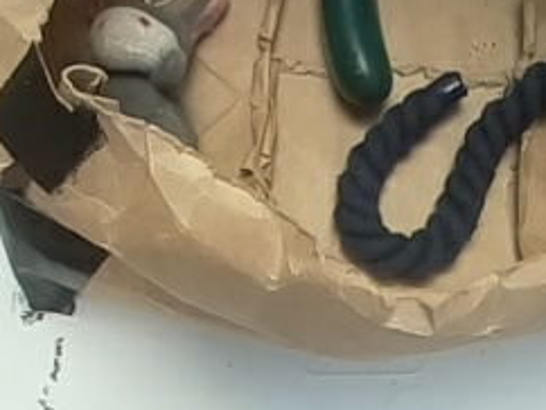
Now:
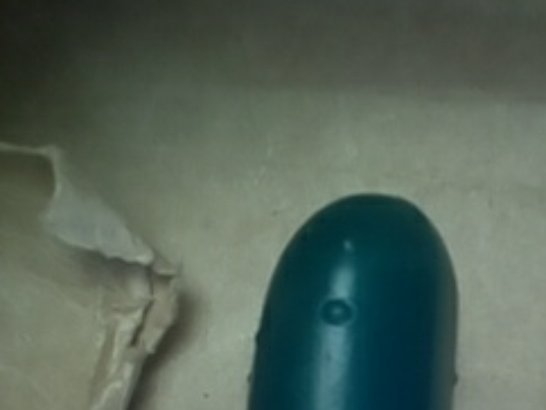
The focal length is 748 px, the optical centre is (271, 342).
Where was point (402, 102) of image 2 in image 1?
out of view
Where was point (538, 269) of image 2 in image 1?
out of view
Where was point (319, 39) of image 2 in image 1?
out of view
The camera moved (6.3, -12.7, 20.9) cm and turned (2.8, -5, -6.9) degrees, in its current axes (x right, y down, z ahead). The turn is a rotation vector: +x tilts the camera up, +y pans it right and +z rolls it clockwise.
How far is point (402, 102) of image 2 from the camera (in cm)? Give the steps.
In image 1: out of view, so can't triangulate
Depth by eye ≈ 9.3 cm
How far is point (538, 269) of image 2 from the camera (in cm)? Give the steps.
In image 1: out of view, so can't triangulate
Depth by eye ≈ 9.2 cm
